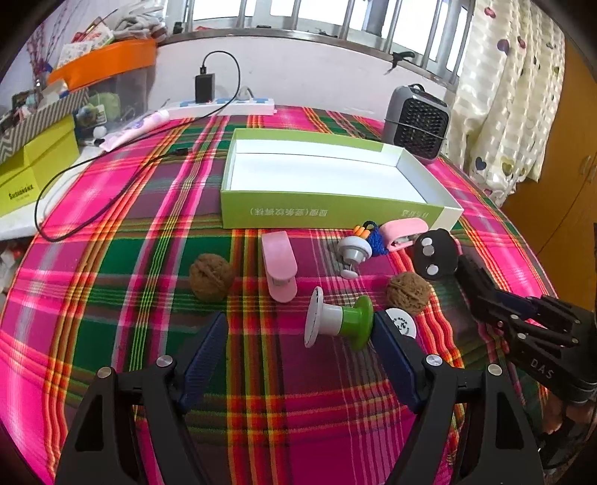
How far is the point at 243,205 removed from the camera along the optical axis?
0.519ft

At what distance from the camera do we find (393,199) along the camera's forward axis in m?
0.17

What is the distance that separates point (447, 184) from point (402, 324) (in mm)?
326

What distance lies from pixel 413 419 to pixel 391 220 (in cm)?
15.1

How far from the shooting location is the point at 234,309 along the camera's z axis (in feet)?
0.44

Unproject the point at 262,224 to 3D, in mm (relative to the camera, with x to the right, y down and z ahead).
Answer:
(-28, -23, 175)

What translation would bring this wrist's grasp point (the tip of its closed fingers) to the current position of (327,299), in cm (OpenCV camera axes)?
(1.9, -0.5, 1.7)

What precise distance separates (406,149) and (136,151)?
16.98 inches

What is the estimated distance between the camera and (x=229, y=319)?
129 millimetres

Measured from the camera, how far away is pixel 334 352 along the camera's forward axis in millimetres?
124

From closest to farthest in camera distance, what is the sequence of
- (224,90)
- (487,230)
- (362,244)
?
1. (362,244)
2. (487,230)
3. (224,90)

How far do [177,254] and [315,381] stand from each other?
12.7 cm

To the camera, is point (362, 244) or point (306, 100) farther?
point (306, 100)

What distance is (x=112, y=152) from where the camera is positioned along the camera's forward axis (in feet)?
0.84

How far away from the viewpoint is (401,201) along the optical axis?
0.18 m

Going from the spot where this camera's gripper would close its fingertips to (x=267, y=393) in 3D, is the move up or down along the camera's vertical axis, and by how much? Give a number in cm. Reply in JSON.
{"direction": "down", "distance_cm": 3.8}

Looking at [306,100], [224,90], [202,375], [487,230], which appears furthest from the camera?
[306,100]

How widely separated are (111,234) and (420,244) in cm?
27.4

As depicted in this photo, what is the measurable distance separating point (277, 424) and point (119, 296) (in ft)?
0.42

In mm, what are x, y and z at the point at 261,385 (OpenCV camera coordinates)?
(-19, 69, 106)

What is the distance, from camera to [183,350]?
76 mm

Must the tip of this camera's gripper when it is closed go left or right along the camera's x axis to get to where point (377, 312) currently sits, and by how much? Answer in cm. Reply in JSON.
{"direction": "right", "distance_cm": 3.9}

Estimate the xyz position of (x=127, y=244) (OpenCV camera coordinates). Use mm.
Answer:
(-140, -7, 151)

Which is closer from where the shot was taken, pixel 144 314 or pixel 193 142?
pixel 144 314

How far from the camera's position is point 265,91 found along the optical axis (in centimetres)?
50.3

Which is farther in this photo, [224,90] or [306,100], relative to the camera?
[306,100]

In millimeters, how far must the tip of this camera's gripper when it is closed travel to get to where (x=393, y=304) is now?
62
